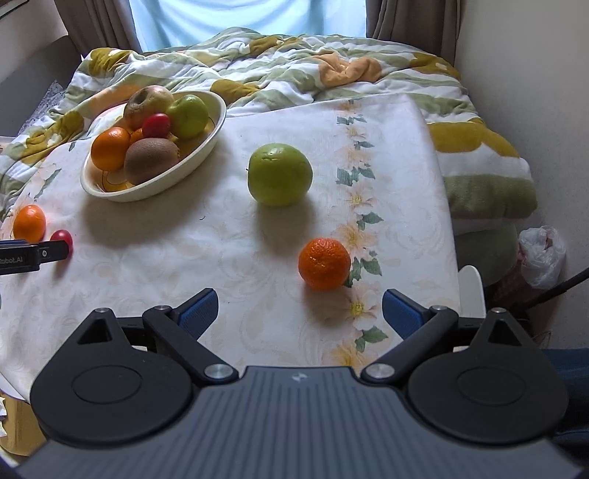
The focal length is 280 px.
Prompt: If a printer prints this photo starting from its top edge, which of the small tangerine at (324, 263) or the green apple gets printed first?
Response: The green apple

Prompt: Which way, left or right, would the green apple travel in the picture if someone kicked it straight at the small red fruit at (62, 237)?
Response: Left

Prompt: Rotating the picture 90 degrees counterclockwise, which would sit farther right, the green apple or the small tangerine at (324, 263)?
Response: The small tangerine

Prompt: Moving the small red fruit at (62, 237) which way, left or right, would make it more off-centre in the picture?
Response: Left

